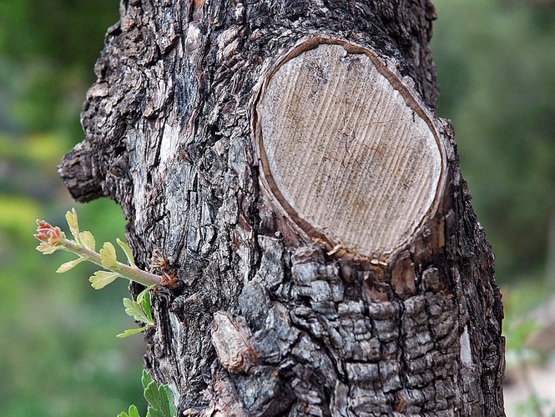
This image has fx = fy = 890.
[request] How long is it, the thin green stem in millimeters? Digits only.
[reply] 39
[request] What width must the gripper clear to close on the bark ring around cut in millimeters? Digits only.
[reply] 62
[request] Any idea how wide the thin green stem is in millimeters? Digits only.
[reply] 4
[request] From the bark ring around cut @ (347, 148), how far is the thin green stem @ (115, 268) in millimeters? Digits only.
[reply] 94
